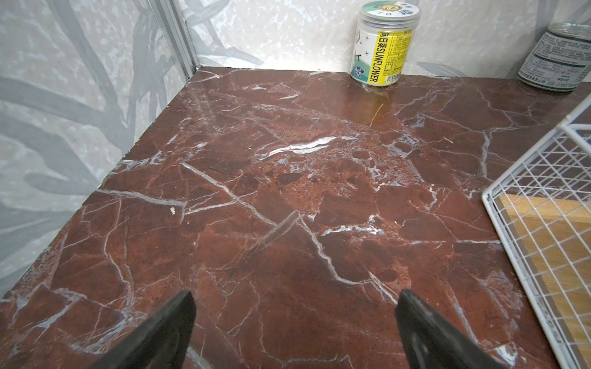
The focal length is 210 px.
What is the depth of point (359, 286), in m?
0.161
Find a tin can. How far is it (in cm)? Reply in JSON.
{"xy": [386, 19], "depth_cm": 27.2}
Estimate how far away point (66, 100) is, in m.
0.237
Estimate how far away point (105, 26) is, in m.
0.269
